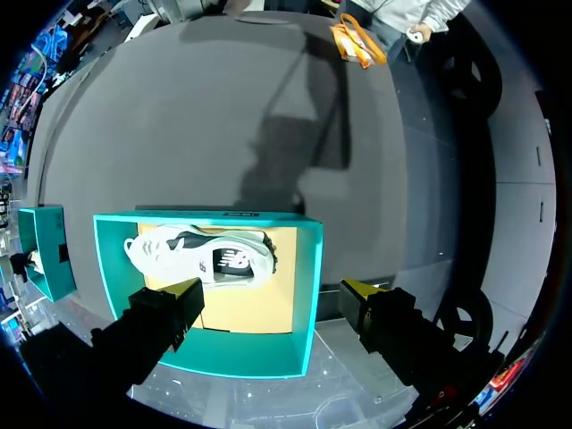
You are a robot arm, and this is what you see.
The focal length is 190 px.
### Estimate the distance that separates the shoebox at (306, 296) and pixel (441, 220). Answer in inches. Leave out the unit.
23.4

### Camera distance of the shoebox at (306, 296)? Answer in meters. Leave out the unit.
0.287

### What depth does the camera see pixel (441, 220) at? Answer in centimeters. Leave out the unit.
50.3

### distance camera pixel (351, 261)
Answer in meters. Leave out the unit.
0.396

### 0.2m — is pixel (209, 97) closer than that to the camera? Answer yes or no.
no

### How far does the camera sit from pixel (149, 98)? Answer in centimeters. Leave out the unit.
31.9

